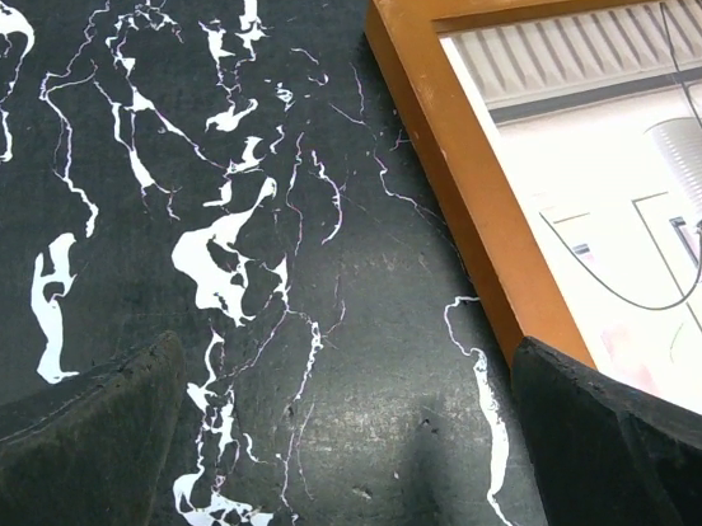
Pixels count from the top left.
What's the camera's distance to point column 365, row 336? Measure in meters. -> About 0.191m.
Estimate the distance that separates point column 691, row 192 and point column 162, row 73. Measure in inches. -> Close to 8.6in.
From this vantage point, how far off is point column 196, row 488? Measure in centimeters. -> Looks like 16.4cm.
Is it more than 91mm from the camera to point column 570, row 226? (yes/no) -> yes
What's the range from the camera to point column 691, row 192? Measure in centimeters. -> Looks like 22.1cm.
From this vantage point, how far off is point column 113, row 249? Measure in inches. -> Roughly 7.5in.
